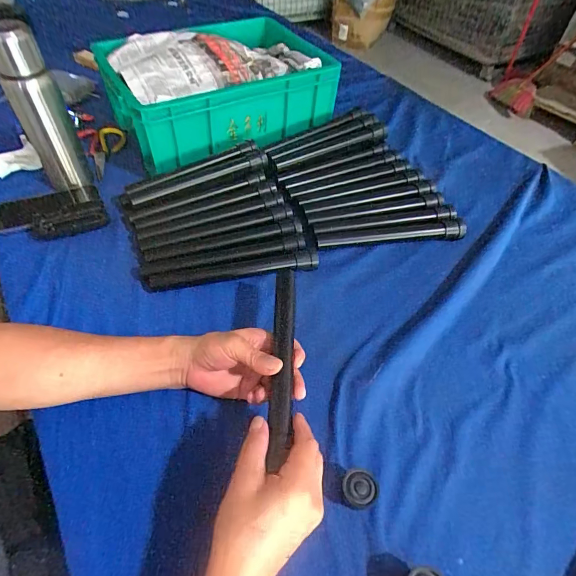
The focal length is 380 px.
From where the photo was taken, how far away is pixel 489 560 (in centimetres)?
35.4

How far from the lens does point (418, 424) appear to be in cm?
44.0

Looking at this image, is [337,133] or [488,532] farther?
[337,133]

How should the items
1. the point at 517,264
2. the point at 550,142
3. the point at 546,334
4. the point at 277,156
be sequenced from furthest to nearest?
the point at 550,142 > the point at 277,156 > the point at 517,264 > the point at 546,334

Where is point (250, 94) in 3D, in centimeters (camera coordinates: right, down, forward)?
(-6.4, -32.7, 64.9)

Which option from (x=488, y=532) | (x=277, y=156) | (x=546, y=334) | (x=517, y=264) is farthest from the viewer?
(x=277, y=156)

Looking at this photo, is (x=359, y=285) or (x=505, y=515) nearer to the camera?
(x=505, y=515)

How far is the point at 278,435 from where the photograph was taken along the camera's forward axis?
401 mm

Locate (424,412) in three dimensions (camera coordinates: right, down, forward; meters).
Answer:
(0.162, 0.148, 0.450)

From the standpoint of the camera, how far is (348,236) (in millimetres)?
617

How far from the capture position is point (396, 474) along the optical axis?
1.320ft

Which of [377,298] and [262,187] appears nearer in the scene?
[377,298]

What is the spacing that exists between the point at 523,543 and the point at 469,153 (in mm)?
701

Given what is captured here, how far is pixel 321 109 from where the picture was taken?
30.79 inches

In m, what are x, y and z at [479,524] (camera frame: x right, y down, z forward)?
(0.191, 0.236, 0.376)

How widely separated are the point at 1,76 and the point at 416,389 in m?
0.684

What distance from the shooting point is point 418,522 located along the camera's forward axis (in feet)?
1.228

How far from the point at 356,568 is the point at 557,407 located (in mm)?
311

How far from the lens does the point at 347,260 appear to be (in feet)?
1.952

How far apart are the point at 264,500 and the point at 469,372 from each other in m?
0.320

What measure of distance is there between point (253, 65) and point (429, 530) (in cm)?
74.2

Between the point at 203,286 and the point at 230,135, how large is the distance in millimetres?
313

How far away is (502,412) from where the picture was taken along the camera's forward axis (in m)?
0.459
